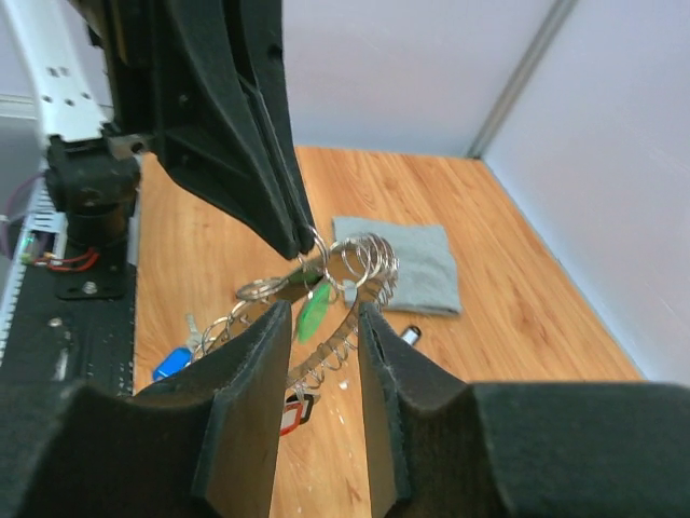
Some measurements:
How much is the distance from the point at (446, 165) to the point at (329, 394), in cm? My estimate is 60.3cm.
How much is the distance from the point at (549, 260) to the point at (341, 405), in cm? My estimate is 51.5cm.
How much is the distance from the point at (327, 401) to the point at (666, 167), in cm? My estimate is 60.8cm.
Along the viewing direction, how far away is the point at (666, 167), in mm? 627mm.
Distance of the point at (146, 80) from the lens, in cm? The depth is 17.9cm.
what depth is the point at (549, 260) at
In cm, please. Its depth is about 77.7cm.
